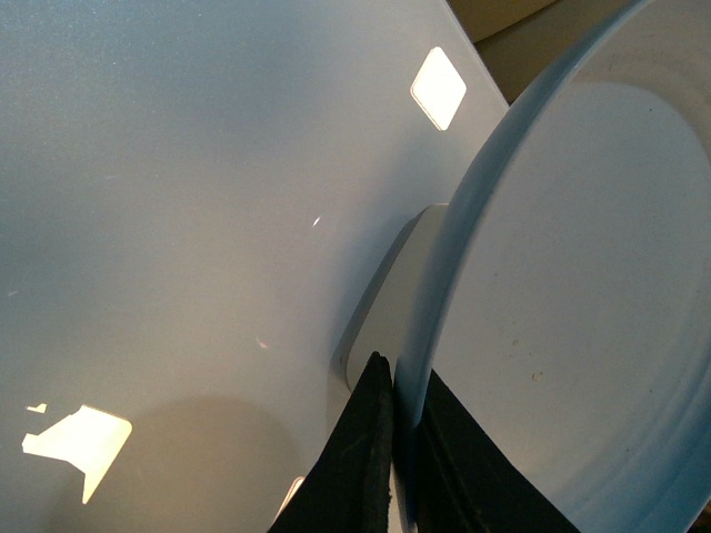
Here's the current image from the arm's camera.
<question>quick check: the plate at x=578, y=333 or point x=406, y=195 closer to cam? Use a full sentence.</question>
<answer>From the camera's viewpoint, the closer of the plate at x=578, y=333 and point x=406, y=195 is the plate at x=578, y=333.</answer>
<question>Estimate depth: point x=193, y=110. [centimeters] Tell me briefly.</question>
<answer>The distance between the lens and point x=193, y=110 is 36.6 centimeters.</answer>
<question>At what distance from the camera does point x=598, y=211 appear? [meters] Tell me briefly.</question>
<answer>Point x=598, y=211 appears at a camera distance of 0.139 meters.</answer>
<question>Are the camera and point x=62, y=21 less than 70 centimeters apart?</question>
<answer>yes</answer>
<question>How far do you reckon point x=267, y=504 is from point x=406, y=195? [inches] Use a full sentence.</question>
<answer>Measured point to point, point x=267, y=504 and point x=406, y=195 are 14.1 inches apart.</answer>
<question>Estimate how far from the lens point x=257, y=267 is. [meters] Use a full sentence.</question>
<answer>Seen from the camera, point x=257, y=267 lies at a depth of 0.409 meters.</answer>
